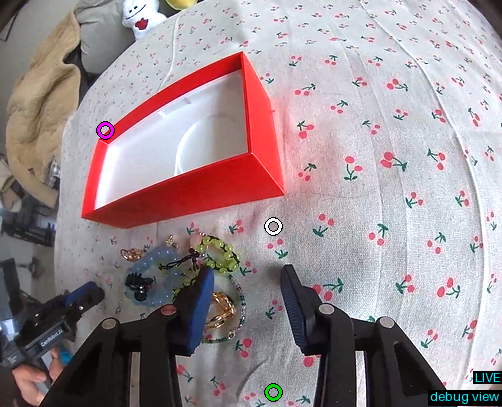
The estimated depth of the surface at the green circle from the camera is 87 millimeters.
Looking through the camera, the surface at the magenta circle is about 286 millimeters away.
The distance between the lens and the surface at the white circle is 130 millimeters.
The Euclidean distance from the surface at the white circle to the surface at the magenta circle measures 347 millimeters.
